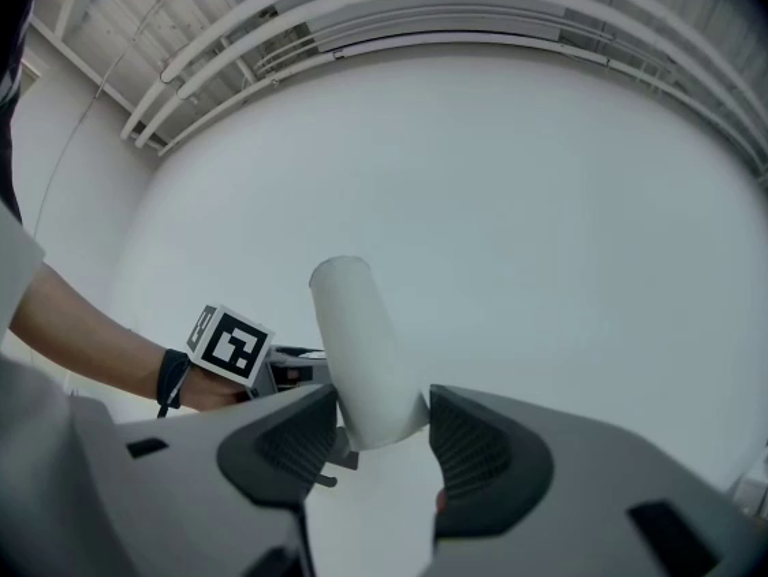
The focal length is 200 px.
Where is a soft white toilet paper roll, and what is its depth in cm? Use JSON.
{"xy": [384, 408], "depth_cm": 9.7}
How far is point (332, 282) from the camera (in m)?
0.12
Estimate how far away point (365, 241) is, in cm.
42.0
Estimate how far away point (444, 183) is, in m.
0.42
